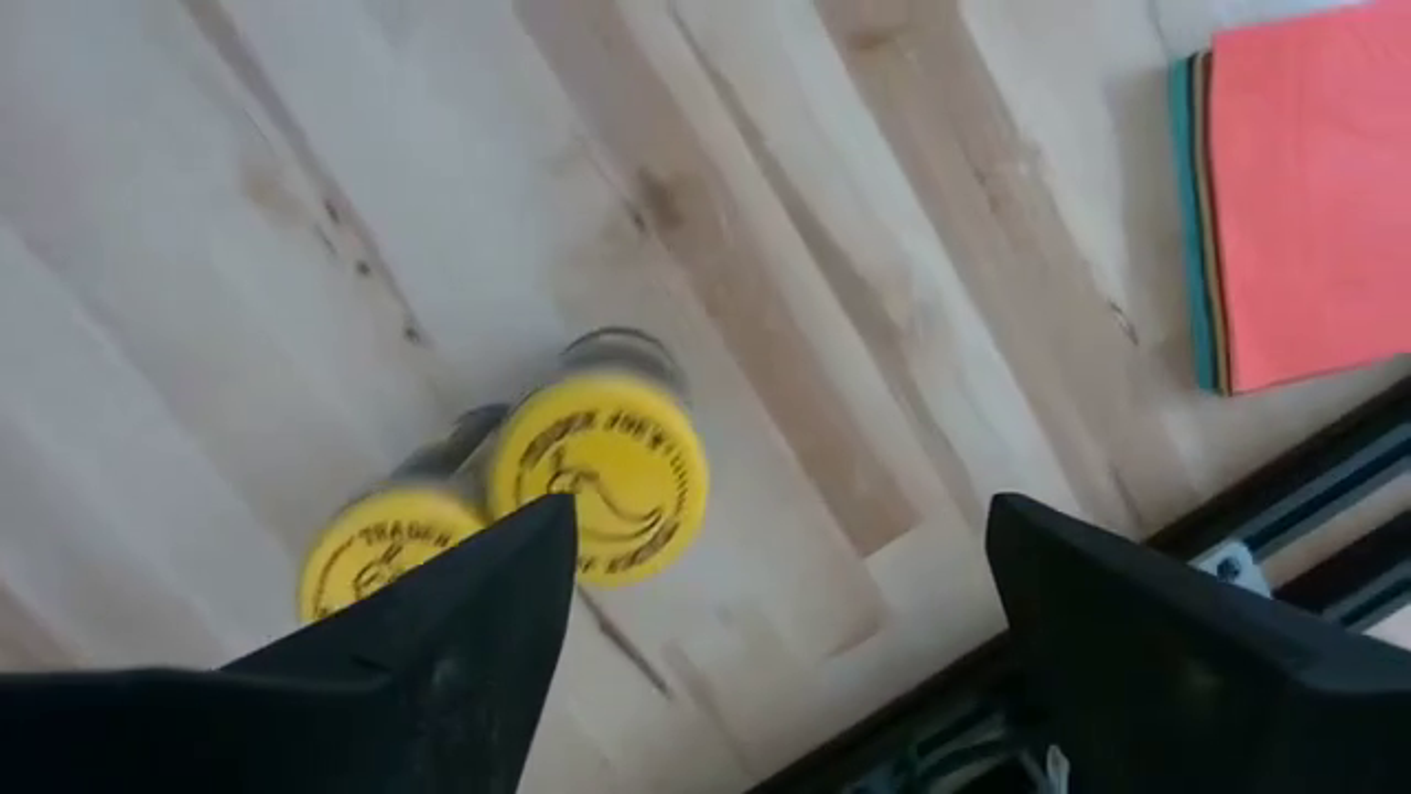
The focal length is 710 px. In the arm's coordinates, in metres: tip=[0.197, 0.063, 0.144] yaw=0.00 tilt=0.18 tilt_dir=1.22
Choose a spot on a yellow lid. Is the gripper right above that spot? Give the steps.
Yellow lid: pixel (600, 442)
Where the gripper would land: (722, 369)
Offset right in the image ≈ -0.034 m
Offset up in the image ≈ 0.001 m
Image right, in the arm's axes = (cos(yaw), sin(yaw)) = (cos(0.00), sin(0.00)) = (1.000, 0.000)
Image up, in the arm's axes = (-sin(yaw), cos(yaw)) = (0.000, 1.000)
Move = offset right × image right + offset up × image up = -0.034 × (1.000, 0.000) + 0.001 × (0.000, 1.000) = (-0.034, 0.001) m
New position = tip + move = (0.197, 0.063) + (-0.034, 0.001) = (0.163, 0.064) m
Length of the move = √((-0.034)² + 0.001²) = 0.034 m
Lined up (within 0.02 m)? 0.034 ≥ 0.02, so no
